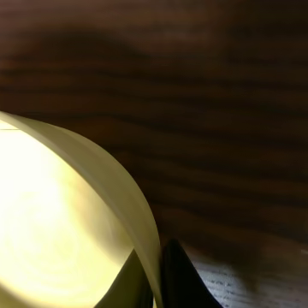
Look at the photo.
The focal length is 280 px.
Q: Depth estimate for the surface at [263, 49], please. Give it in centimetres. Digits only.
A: 10.0
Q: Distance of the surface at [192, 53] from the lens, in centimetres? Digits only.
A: 10.8
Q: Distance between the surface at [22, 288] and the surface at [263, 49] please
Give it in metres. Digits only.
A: 0.141
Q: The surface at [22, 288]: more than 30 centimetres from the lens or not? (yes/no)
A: no
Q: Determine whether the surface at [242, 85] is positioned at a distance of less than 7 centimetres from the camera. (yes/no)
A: no
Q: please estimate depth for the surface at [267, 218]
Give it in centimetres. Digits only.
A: 10.4
